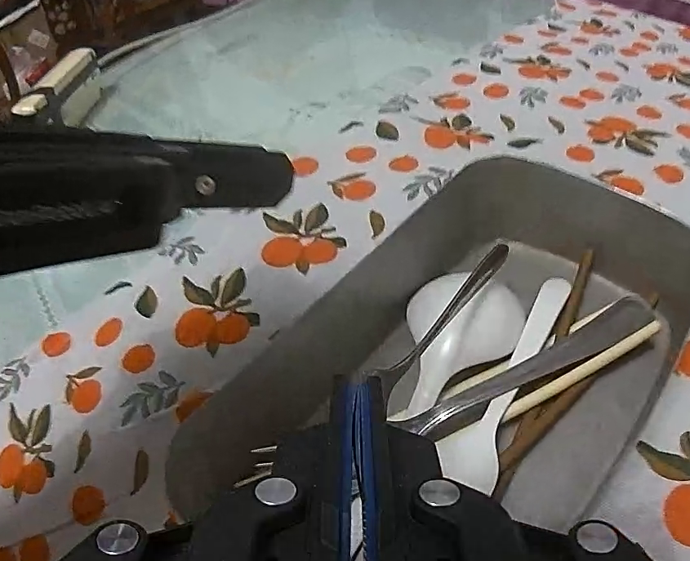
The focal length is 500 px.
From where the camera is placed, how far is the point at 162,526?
18.8cm

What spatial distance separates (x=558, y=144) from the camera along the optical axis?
314 millimetres

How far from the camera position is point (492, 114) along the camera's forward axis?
353 mm

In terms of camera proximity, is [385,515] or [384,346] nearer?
[385,515]

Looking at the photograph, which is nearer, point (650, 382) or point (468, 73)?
point (650, 382)

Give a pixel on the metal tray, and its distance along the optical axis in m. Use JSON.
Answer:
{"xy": [530, 192], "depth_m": 0.228}

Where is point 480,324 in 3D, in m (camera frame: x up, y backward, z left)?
(-0.018, -0.202, -0.056)

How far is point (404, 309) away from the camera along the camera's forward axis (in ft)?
0.77

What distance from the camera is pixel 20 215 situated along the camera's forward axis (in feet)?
0.24

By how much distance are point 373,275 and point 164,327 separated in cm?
13.2

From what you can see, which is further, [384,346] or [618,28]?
[618,28]

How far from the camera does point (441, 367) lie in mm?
196

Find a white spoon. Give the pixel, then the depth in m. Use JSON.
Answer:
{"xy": [469, 327], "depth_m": 0.202}

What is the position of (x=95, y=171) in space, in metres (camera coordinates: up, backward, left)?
(0.020, -0.083, 0.046)

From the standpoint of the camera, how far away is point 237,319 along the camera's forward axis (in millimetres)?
262

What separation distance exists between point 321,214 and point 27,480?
0.764ft

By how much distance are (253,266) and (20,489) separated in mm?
185

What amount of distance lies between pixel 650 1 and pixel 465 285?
3.257 ft

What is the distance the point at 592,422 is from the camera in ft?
0.60

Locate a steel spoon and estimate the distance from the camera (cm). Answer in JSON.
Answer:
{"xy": [530, 367], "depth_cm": 18.9}
